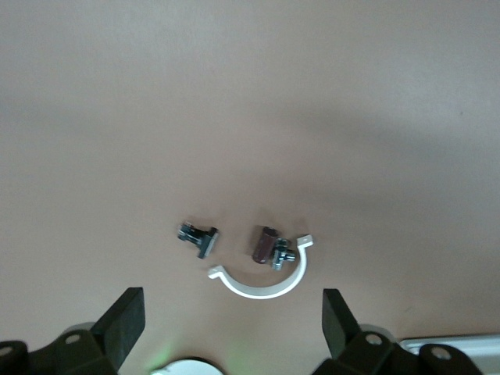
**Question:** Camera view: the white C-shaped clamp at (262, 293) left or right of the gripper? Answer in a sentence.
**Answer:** Horizontally, the white C-shaped clamp at (262, 293) is offset from the gripper to the right.

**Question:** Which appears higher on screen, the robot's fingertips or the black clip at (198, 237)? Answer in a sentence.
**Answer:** In the camera image, the black clip at (198, 237) appears higher than the robot's fingertips.

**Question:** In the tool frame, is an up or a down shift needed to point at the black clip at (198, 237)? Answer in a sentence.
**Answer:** To aim directly at the black clip at (198, 237), the end effector must shift, in its own frame, down.

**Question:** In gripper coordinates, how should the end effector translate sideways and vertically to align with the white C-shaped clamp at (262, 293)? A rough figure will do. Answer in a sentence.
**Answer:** The sideways and vertical offset from the gripper's axis to the white C-shaped clamp at (262, 293) is 28 mm to the right and 169 mm down.

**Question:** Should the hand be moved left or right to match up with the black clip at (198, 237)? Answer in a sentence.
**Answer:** Measured against the claw, the black clip at (198, 237) lies left.

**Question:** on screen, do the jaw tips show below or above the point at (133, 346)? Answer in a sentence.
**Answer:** In the picture, the jaw tips are above the point at (133, 346).

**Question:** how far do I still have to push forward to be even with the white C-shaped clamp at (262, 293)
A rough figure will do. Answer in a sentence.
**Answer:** Only counting the approach direction, the white C-shaped clamp at (262, 293) is forward of the fingertip plane by 401 mm.

